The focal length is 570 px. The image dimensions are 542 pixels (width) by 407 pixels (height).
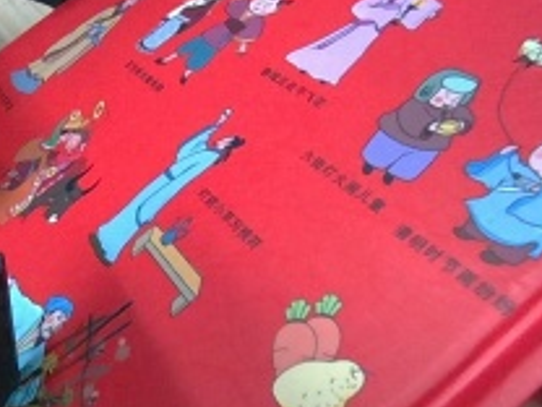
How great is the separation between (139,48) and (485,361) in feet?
0.371

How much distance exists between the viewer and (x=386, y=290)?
7.5 cm

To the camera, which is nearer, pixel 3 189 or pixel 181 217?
pixel 181 217

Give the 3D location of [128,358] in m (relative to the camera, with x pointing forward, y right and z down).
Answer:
(0.083, -0.021, 0.023)

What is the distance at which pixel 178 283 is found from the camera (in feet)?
0.288

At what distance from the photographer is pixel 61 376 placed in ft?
0.290

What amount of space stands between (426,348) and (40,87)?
12.7cm

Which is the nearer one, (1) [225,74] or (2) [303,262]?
(2) [303,262]

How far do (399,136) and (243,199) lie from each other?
0.087 ft

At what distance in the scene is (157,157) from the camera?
0.108 meters

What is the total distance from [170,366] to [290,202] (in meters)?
0.031

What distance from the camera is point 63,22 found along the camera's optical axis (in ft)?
0.566

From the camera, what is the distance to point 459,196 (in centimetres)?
8.0

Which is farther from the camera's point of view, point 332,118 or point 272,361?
point 332,118

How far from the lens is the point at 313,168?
93 mm

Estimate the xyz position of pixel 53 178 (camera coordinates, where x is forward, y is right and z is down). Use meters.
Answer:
(0.119, -0.047, -0.005)

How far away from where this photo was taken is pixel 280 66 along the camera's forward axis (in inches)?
4.42

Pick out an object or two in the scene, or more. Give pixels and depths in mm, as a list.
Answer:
- book [405, 123]: 92 mm
